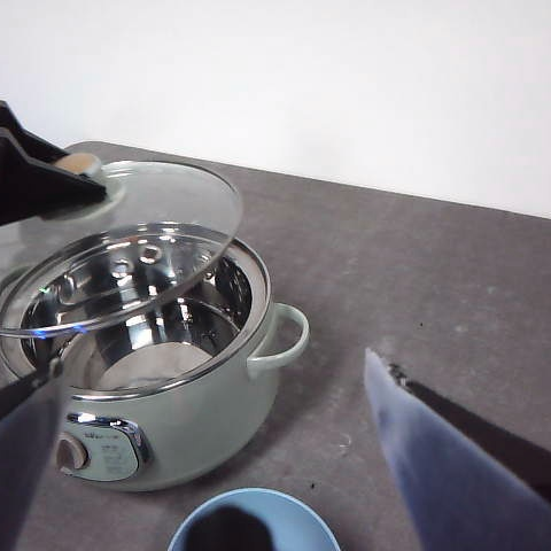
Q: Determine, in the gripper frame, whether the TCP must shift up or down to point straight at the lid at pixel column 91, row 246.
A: In gripper coordinates, pointing straight at the lid at pixel column 91, row 246 requires the gripper to move down.
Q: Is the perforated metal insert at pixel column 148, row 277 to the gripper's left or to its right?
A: The answer is left.
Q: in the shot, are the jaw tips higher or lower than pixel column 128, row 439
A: The jaw tips are higher in the shot.
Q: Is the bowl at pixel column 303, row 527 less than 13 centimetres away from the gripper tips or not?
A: Nope.
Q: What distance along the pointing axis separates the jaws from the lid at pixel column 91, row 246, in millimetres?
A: That'd be 347 millimetres.
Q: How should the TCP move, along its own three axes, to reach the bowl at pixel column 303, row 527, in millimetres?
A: In the gripper's frame, the offset from the fingertips to the bowl at pixel column 303, row 527 is 60 millimetres to the right, 233 millimetres down and 167 millimetres forward.
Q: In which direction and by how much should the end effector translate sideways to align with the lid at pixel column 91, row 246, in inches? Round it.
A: That's 5 inches to the left.
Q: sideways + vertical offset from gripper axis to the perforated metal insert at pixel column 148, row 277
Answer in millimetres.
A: The gripper should go 68 millimetres to the left and 111 millimetres down.
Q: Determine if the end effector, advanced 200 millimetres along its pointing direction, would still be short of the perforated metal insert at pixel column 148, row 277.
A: Yep.
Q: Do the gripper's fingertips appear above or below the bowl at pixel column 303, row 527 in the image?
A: The gripper's fingertips appear above the bowl at pixel column 303, row 527 in the image.
